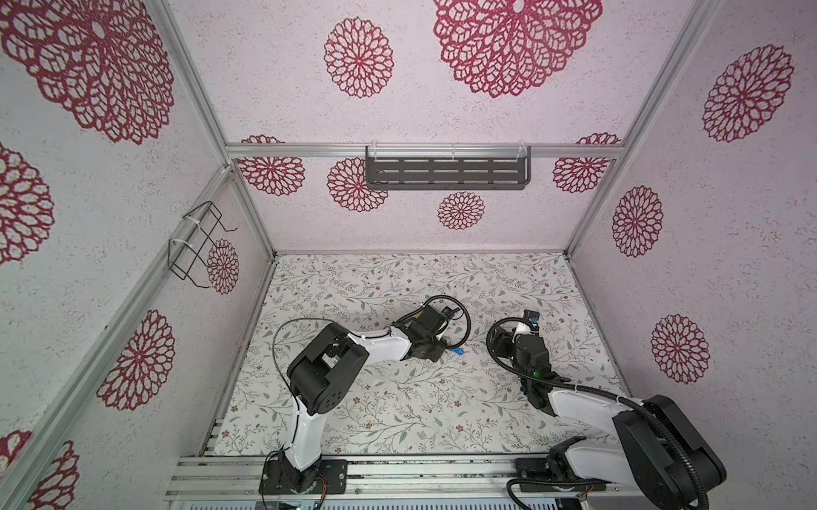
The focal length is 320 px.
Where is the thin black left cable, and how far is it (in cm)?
(288, 326), 102.9 cm
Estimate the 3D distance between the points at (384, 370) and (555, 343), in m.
0.535
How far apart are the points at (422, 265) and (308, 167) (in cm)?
51.7
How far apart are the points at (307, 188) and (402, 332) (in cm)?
64.7
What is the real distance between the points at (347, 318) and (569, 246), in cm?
90.7
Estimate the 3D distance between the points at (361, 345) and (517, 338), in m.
0.367
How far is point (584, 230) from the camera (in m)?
1.174
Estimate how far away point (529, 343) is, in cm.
69.6
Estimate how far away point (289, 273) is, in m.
1.181
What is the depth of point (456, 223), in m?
1.198
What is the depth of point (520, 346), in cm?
69.6
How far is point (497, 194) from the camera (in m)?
1.093
